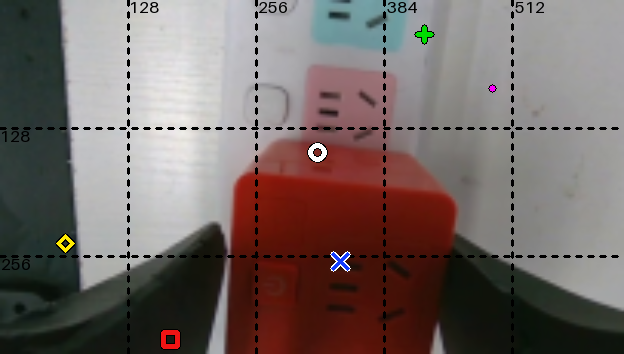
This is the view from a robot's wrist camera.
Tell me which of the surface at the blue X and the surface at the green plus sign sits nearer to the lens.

the surface at the blue X

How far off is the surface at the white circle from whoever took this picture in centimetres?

14.6 centimeters

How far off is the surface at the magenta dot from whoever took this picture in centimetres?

18.9 centimeters

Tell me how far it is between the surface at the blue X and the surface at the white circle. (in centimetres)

4.4 centimeters

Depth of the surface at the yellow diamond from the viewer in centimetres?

21.9 centimeters

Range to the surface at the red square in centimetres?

10.2 centimeters

